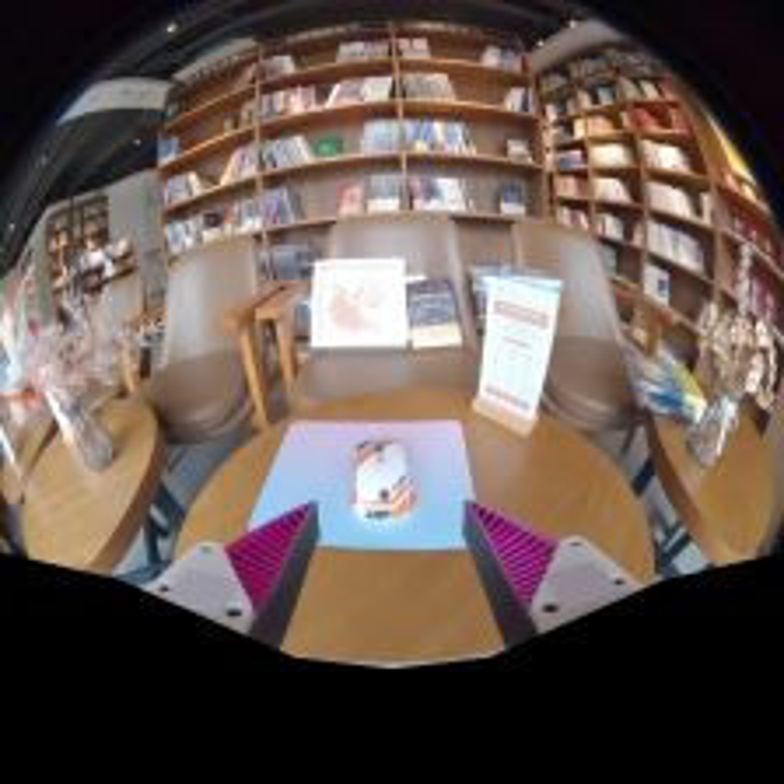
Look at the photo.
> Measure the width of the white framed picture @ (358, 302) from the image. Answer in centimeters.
27.2 cm
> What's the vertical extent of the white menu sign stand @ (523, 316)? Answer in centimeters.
I'd say 20.5 cm.
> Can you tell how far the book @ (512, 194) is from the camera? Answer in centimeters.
It's about 152.4 cm away.
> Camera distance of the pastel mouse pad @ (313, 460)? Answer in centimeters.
It's roughly 40.1 cm from the lens.
